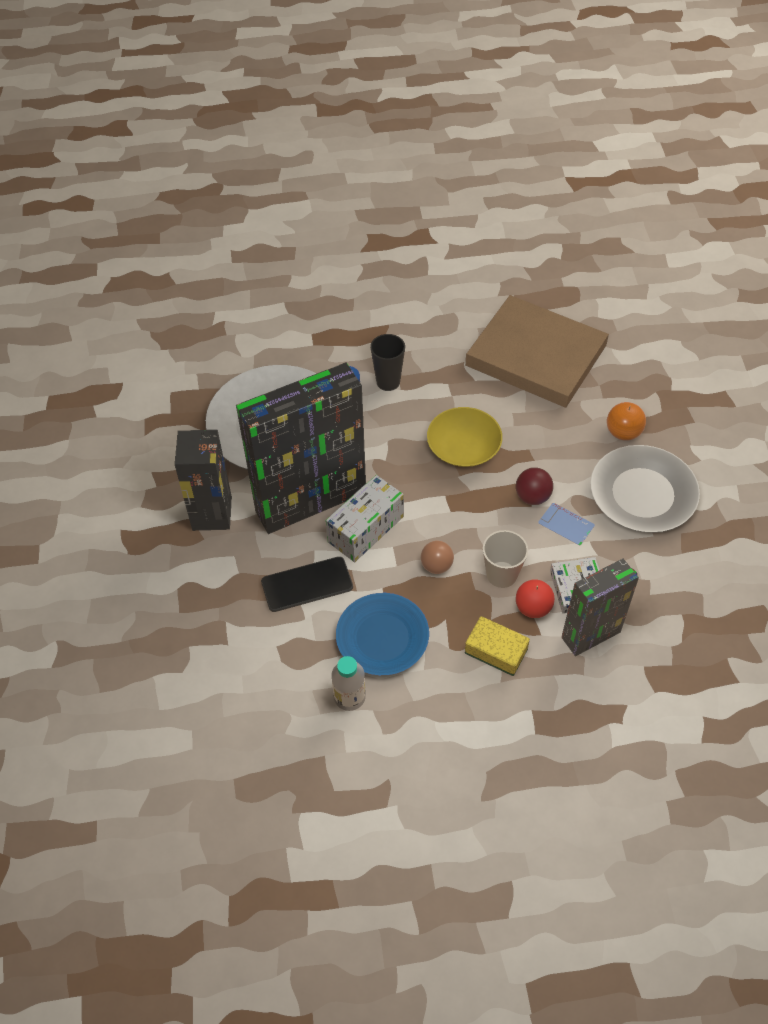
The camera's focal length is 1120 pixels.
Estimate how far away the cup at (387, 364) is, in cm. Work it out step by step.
Actual size ≈ 10.6 cm
Opposite edges: (387, 334), (387, 390)
Apparent size = 390 − 334 = 56 px
Depth = focal length × actual size ÷ apparent size = 1120 × 10.6 ÷ 56 = 212.0 cm
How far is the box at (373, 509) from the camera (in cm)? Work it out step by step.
Actual size ≈ 14.7 cm
Opposite edges: (334, 547), (396, 489)
Apparent size = √((396 − 334)² + (547 − 489)²) = 85 px
Depth = focal length × actual size ÷ apparent size = 1120 × 14.7 ÷ 85 = 193.7 cm
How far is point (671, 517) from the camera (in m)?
1.97
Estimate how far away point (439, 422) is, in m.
2.08
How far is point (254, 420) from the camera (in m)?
1.74
